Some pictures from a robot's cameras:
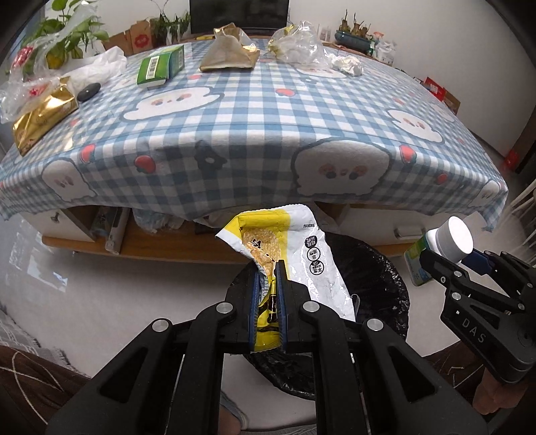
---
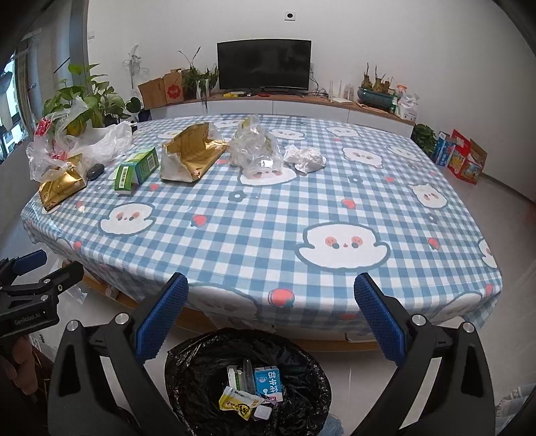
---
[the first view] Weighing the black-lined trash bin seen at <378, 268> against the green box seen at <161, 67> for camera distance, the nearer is the green box.
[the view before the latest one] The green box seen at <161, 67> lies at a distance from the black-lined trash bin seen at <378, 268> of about 48.3 centimetres.
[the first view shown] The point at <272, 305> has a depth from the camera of 10.6 centimetres.
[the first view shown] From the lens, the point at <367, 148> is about 17.0 centimetres away.
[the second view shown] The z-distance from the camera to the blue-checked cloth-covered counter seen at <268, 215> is 29.0 centimetres.
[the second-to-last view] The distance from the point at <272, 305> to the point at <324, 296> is 3.7 centimetres.
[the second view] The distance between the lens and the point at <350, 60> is 119.1 centimetres.
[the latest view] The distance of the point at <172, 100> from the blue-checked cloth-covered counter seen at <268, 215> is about 169.4 centimetres.
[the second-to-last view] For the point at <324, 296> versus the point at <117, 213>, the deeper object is the point at <117, 213>.
